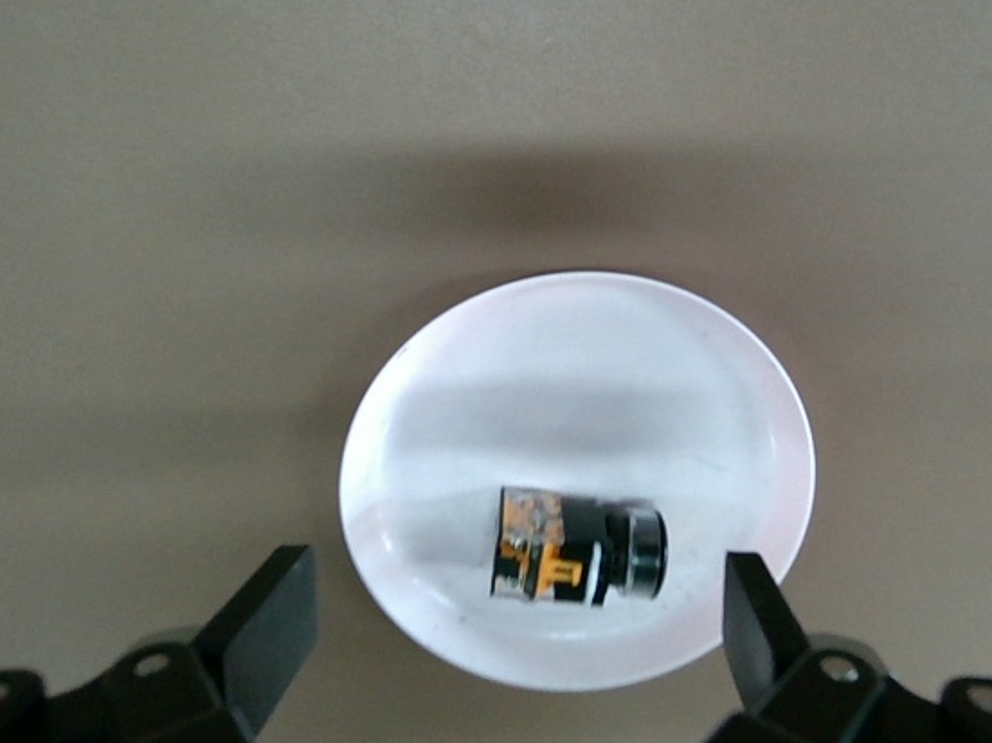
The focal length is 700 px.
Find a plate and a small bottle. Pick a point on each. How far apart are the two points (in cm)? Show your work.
Plate: at (586, 348), depth ≈ 27.1 cm
Small bottle: at (571, 547), depth ≈ 25.9 cm
Offset in the image plane ≈ 7.4 cm
Depth offset = 27.1 - 25.9 = 1.2 cm
Total distance = √(offset in the image plane² + depth offset²) = √(7.4² + 1.2²) = 7.5 cm
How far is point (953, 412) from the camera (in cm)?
29.3
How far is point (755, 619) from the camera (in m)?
0.123
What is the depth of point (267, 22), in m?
0.232
